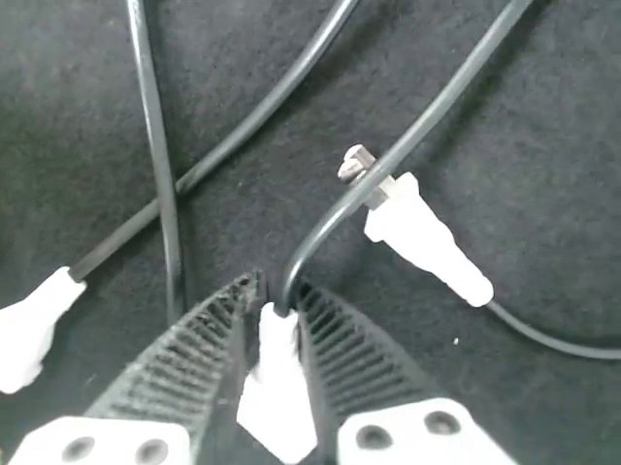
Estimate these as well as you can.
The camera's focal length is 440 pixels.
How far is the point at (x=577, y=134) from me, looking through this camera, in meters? Approximately 0.116 m
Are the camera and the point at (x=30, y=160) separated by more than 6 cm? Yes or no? Yes
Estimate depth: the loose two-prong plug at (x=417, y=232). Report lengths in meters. Approximately 0.120 m
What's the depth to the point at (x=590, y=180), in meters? Approximately 0.116 m
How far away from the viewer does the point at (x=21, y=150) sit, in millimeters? Approximately 135 mm
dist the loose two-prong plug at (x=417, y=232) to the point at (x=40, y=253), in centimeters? Approximately 11.4 cm
